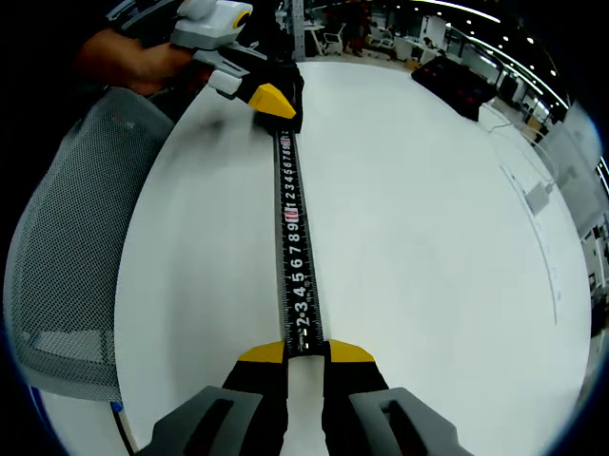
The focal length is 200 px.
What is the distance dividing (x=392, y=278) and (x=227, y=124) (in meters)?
0.28

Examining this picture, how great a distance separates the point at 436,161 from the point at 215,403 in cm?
29.6

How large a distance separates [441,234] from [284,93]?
0.727 ft

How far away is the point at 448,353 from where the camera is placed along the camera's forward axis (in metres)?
0.12

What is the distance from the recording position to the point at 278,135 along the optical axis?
0.656 feet

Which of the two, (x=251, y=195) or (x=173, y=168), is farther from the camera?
(x=173, y=168)

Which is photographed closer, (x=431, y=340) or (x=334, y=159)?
(x=431, y=340)

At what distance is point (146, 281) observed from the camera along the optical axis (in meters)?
0.14

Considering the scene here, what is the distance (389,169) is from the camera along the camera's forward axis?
194 millimetres

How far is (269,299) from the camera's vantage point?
0.14m

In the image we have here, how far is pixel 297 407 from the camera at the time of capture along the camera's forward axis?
0.352 feet

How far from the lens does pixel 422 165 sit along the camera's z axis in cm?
19.9

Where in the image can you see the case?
(282, 83)

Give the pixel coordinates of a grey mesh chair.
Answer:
(70, 246)

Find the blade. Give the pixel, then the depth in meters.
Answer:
[291,246], 0.131 meters

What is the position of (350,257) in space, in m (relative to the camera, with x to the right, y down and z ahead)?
(0.034, 0.013, 0.154)

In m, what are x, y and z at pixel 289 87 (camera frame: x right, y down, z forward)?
(-0.019, -0.177, 0.182)

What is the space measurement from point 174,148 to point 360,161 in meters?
0.26

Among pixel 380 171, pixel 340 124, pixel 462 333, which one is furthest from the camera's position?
pixel 340 124

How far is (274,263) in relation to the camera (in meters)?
0.15
